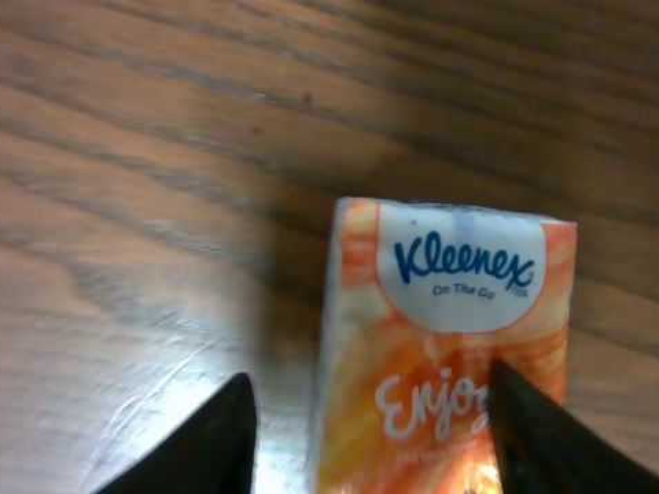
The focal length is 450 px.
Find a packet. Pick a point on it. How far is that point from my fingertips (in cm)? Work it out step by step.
Where the fingertips would meet: pixel (358, 408), depth ≈ 9.5 cm
Packet: pixel (451, 275), depth ≈ 8.6 cm
Forward = object depth - fingertip depth = 8.6 - 9.5 = -0.9 cm
Right of the fingertips ≈ 1.8 cm
Down from the fingertips ≈ -2.9 cm
Distance = √(forward² + right² + down²) = √((-0.9)² + 1.8² + (-2.9)²) = 3.5 cm
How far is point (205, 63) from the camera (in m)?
0.111
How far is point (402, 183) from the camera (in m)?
0.117
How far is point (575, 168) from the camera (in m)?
0.122
